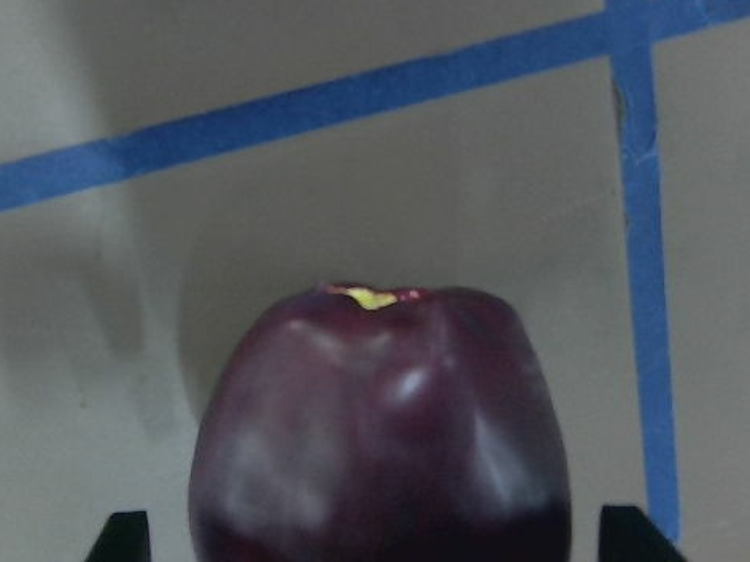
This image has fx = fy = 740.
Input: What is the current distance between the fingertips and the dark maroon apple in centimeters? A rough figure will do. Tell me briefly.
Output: Distance is 3 cm.
